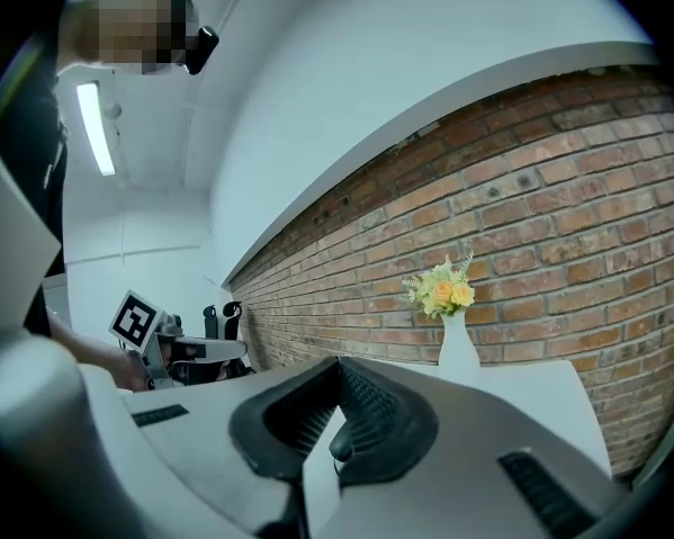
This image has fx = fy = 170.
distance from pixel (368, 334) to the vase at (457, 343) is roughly 0.345 m
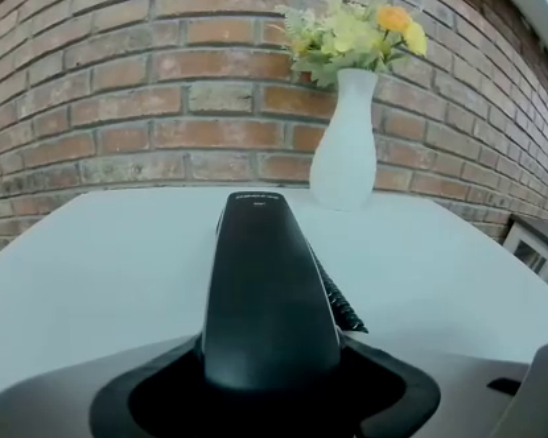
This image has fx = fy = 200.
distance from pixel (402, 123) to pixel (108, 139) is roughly 0.565 m
